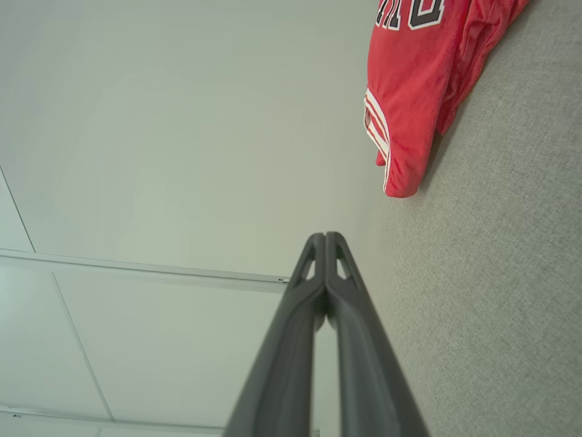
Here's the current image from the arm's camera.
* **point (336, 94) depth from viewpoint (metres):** 0.620
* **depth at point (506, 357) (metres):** 0.147
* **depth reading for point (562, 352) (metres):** 0.119
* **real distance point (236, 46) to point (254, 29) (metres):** 0.047
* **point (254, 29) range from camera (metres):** 0.564
